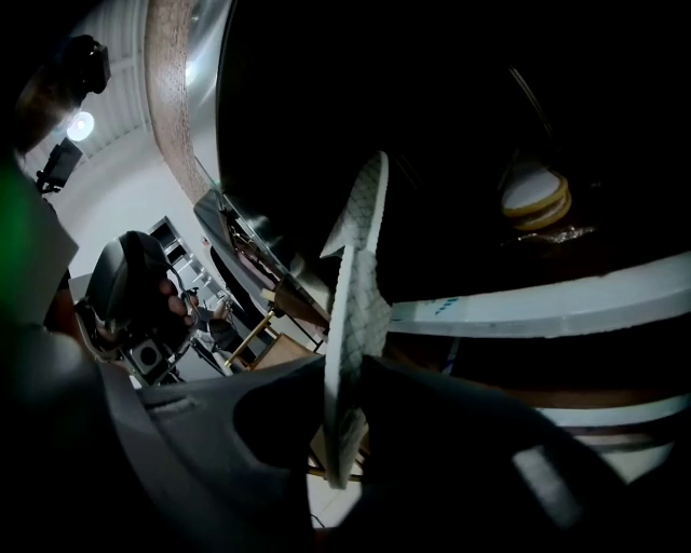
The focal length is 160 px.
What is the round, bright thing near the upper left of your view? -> A lit ceiling light
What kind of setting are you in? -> An indoor room with white walls
depth from camera for the spot at [354, 282]
Give it in meters. No need to be exact. -> 0.09 m
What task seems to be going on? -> The gripper seems to be reaching toward or into a dark space that holds a white and yellow object.
dist point [228, 281] to point [232, 358]? Give it in meters. No need to be exact. -> 0.45 m
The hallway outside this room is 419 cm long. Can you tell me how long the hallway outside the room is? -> The hallway outside the room is 419 cm long.
